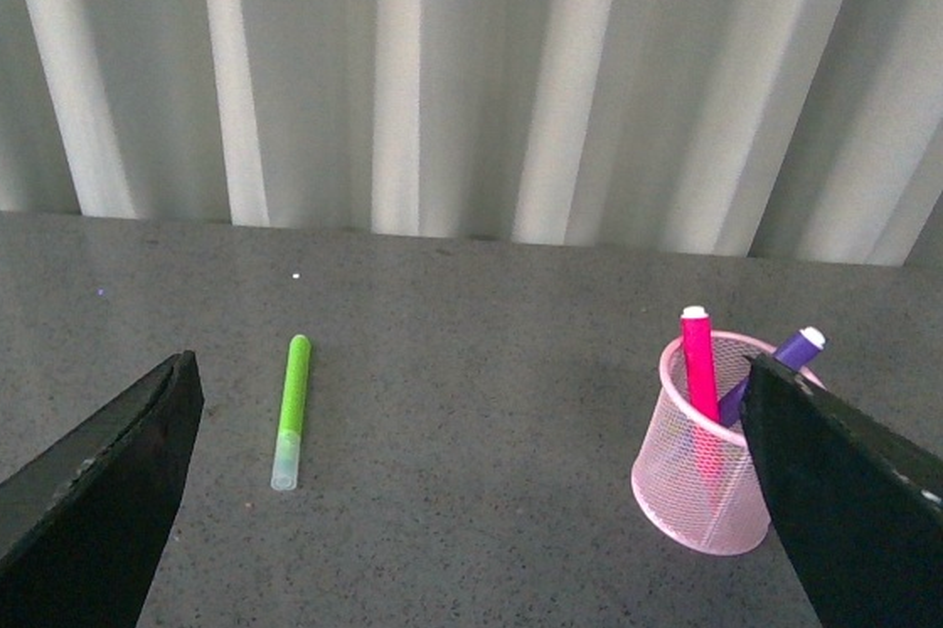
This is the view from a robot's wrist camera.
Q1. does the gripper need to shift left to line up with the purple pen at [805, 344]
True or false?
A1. False

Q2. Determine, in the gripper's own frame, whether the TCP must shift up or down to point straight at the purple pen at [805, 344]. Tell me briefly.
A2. It's down.

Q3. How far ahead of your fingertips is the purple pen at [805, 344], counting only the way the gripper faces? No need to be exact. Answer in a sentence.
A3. The along-axis distance from the fingertips to the purple pen at [805, 344] works out to 190 millimetres.

